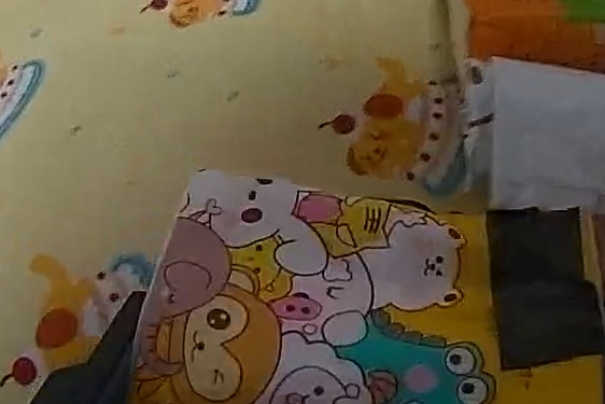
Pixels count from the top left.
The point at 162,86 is 0.0 centimeters above the work surface.
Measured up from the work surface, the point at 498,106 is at 2.9 centimeters.
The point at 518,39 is 3.0 centimeters above the work surface.
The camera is 11.8 centimeters above the work surface.
